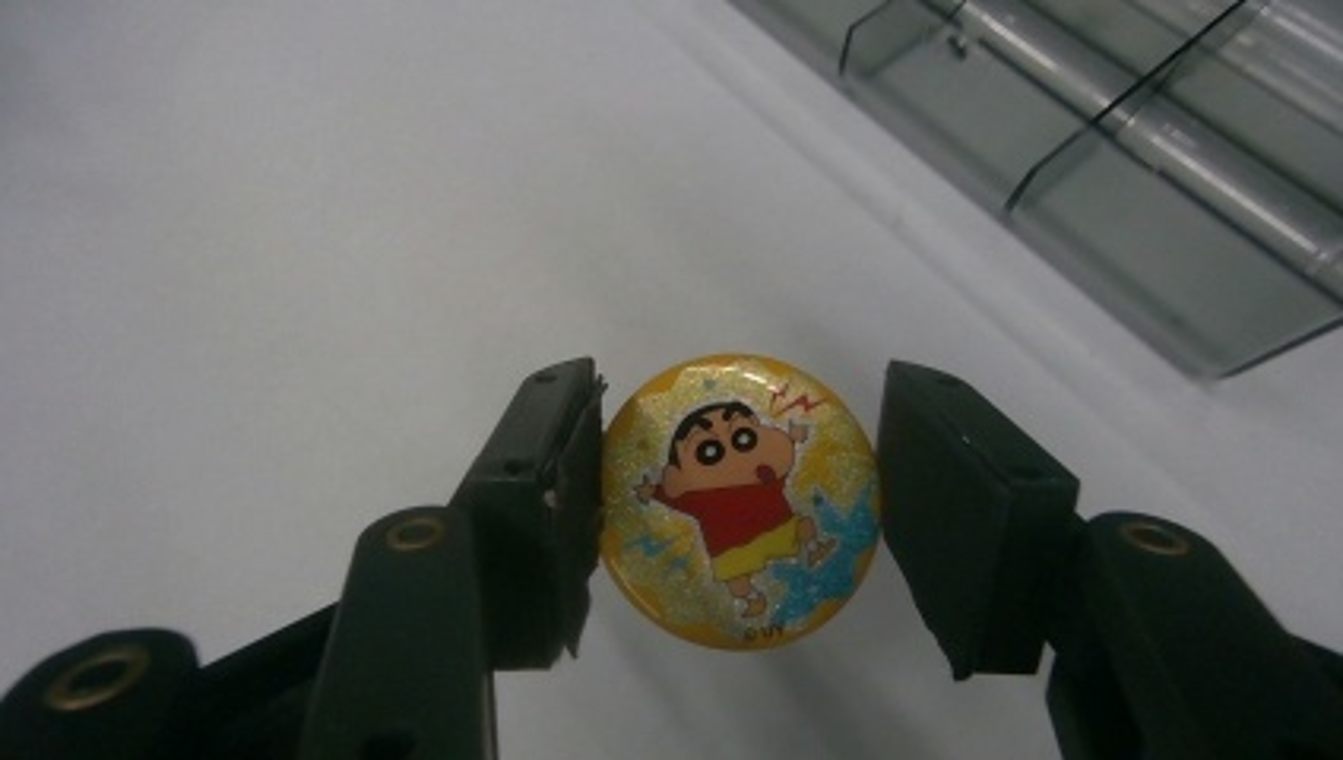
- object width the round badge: 3.5 centimeters
